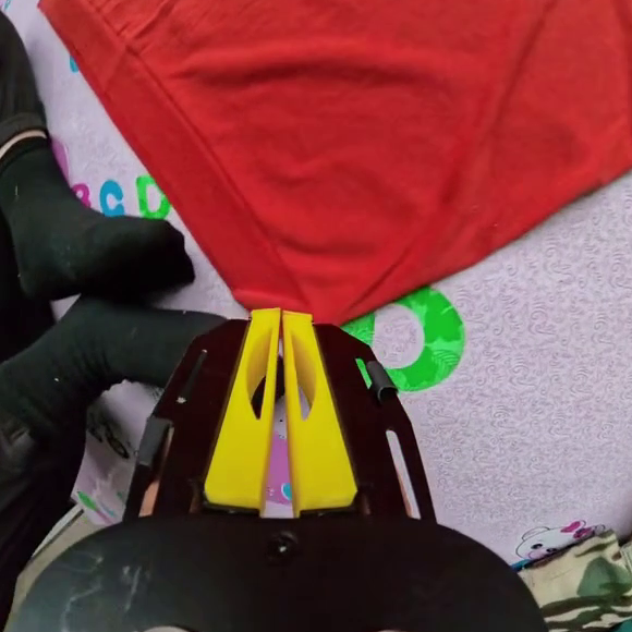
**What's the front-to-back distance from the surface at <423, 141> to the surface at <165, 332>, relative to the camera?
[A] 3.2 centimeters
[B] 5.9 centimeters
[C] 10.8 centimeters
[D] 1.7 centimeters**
[B]

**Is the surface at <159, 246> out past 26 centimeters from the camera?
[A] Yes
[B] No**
[B]

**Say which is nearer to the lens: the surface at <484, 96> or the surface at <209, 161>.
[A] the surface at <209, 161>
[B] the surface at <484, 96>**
[B]

